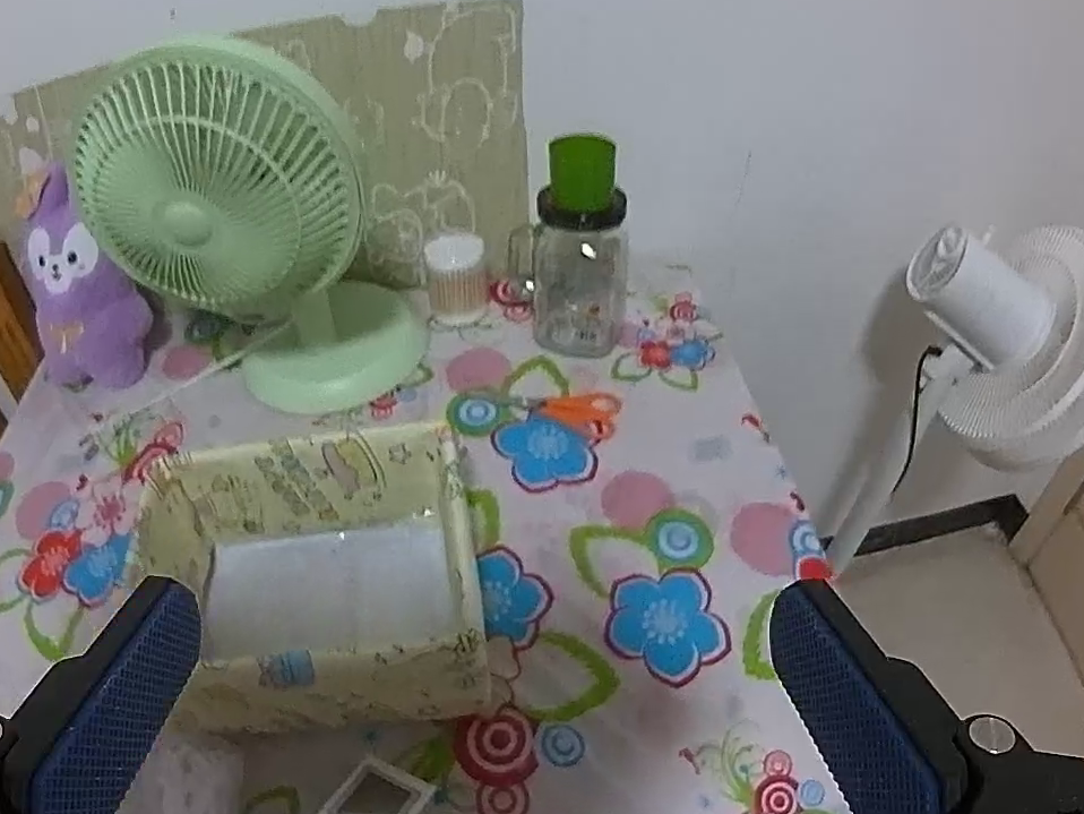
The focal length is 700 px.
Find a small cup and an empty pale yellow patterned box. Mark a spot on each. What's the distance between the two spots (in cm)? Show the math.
Small cup: pixel (456, 281), depth ≈ 62.3 cm
Empty pale yellow patterned box: pixel (332, 688), depth ≈ 32.3 cm
Gap across the image ≈ 25.2 cm
Depth gap = 62.3 - 32.3 = 30.0 cm
Straight-line distance = √(gap across the image² + depth gap²) = √(25.2² + 30.0²) = 39.2 cm
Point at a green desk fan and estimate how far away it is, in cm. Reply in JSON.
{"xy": [230, 202], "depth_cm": 39.7}
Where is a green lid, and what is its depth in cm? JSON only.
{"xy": [582, 174], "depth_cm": 50.1}
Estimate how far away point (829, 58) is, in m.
0.576
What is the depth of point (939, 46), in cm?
56.0
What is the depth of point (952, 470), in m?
1.081
